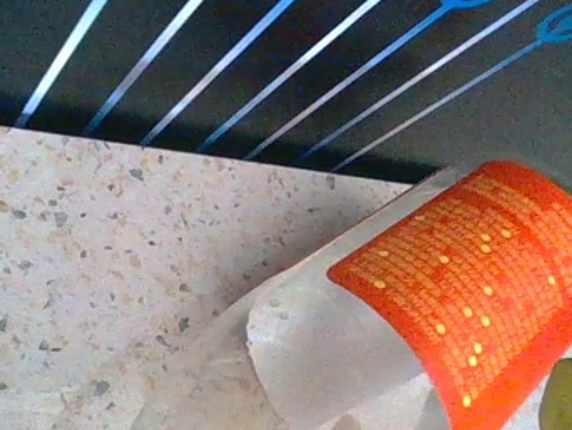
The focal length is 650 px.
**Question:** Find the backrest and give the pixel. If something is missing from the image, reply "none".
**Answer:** none

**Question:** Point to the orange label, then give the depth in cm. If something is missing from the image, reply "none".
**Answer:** (x=430, y=302), 14.1 centimetres

